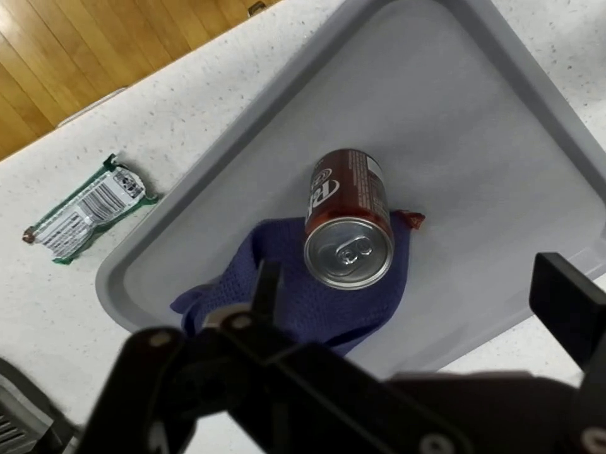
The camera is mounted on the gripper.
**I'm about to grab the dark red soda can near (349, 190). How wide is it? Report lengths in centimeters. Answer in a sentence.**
Edge to edge, the dark red soda can near (349, 190) spans 5.2 centimeters.

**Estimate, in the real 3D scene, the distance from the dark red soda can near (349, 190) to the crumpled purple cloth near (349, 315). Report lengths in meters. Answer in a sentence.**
Taking depth into account, the dark red soda can near (349, 190) and the crumpled purple cloth near (349, 315) are 0.136 meters apart.

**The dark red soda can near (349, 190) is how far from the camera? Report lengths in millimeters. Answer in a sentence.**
The dark red soda can near (349, 190) is at a depth of 291 millimeters.

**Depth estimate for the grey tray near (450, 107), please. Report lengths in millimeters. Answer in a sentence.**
In camera coordinates, the grey tray near (450, 107) has a depth of 336 millimeters.

